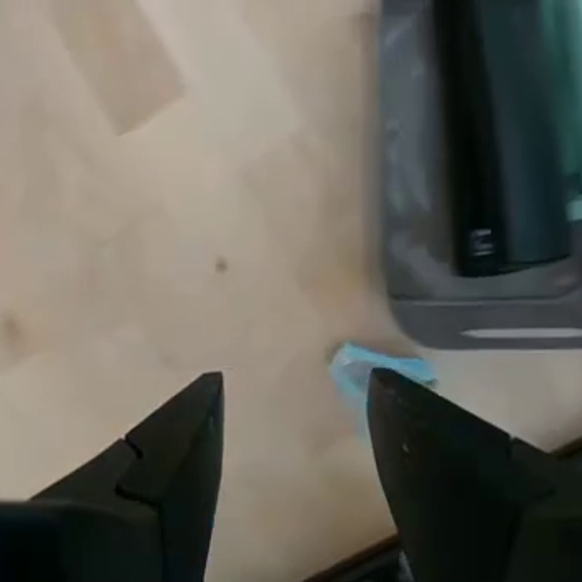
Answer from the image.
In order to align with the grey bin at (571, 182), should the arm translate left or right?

Right

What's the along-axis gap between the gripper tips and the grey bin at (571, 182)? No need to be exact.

15 cm

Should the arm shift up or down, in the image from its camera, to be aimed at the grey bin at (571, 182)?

Up

